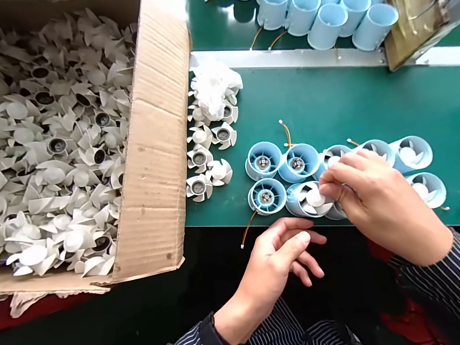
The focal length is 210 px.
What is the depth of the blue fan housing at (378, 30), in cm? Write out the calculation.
Edges: (389, 4), (359, 49)
Real size ≈ 10.2 cm
Apparent size = √((389 - 359)² + (49 - 4)²) = 54 px
Depth = focal length · real size / apparent size = 210 · 10.2 / 54 = 39.7 cm
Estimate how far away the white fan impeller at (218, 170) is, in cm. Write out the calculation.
Edges: (205, 173), (232, 173)
Real size ≈ 4.7 cm
Apparent size = 232 - 205 = 27 px
Depth = focal length · real size / apparent size = 210 · 4.7 / 27 = 36.6 cm
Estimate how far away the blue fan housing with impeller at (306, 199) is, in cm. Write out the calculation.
Edges: (285, 203), (333, 202)
Real size ≈ 7.2 cm
Apparent size = √((333 - 285)² + (203 - 202)²) = 48 px
Depth = focal length · real size / apparent size = 210 · 7.2 / 48 = 31.5 cm
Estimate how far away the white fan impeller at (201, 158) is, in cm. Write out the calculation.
Edges: (204, 147), (189, 168)
Real size ≈ 4.5 cm
Apparent size = √((204 - 189)² + (168 - 147)²) = 26 px
Depth = focal length · real size / apparent size = 210 · 4.5 / 26 = 36.3 cm
